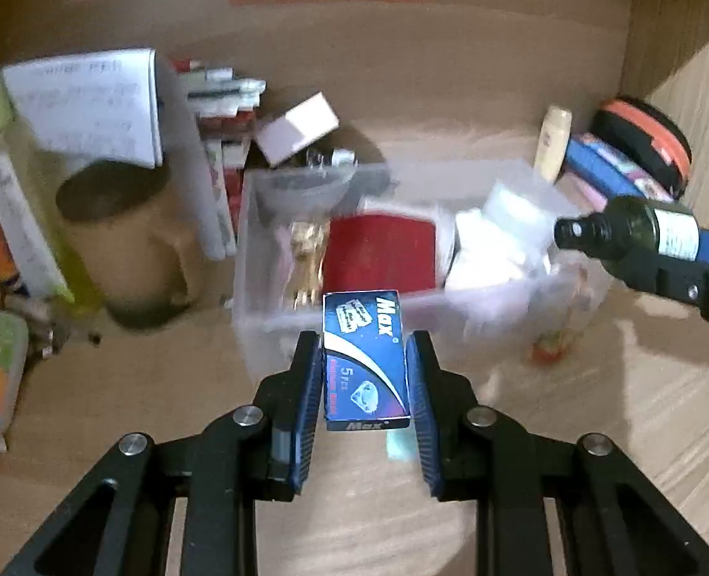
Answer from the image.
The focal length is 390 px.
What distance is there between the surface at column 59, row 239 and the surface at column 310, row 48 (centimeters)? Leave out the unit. 28.7
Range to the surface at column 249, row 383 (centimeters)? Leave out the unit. 23.9
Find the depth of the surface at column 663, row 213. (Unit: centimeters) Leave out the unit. 13.3
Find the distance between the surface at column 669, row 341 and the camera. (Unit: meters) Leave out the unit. 0.250
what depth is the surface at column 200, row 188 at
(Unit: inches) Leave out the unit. 11.2
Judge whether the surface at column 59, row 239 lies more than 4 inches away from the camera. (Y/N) Y
